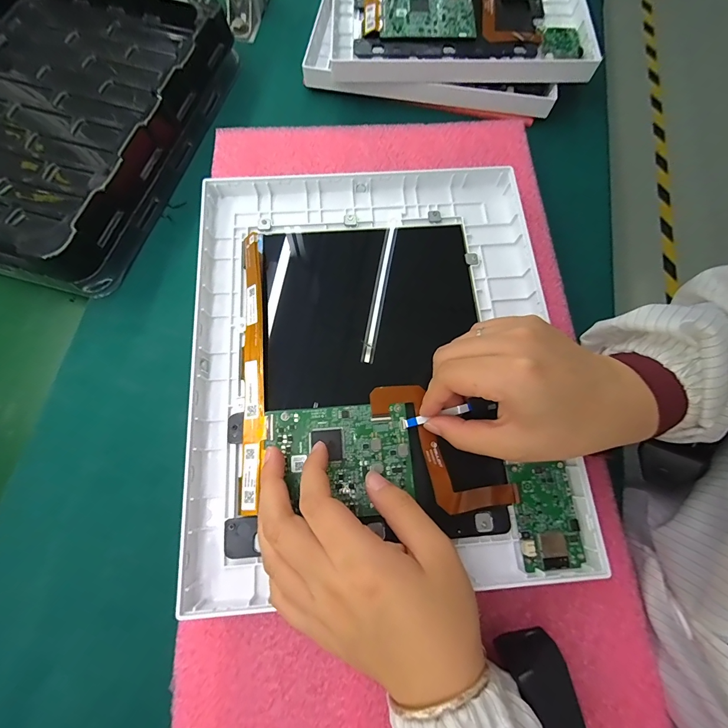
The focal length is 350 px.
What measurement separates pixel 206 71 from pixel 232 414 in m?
0.337

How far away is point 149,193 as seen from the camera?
0.309m

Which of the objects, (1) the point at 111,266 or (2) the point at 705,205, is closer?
(1) the point at 111,266

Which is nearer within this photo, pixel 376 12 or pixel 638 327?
pixel 638 327

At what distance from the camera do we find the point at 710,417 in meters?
0.191

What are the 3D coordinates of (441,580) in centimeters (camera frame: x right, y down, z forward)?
(3.8, 10.7, 17.5)

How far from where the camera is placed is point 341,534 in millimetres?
176

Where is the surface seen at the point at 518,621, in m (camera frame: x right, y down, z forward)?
(0.098, 0.163, 0.224)

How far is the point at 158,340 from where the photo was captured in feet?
0.946

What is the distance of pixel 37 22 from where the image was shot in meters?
0.359

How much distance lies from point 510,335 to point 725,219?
1.849 meters

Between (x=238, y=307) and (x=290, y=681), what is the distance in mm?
246

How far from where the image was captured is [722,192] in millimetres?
1372

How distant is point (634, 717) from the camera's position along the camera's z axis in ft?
0.693

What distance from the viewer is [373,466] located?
0.229 metres

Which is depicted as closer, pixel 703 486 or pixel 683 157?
pixel 703 486

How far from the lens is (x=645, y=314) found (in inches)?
8.19

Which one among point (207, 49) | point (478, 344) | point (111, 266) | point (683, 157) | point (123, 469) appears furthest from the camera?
point (683, 157)

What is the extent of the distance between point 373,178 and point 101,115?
0.858ft

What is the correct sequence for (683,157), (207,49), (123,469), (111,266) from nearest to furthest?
(123,469)
(111,266)
(207,49)
(683,157)

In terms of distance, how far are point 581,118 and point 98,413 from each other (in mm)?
531

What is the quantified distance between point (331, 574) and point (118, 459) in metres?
0.187

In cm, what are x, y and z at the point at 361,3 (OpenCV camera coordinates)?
(-0.2, -37.4, 36.7)
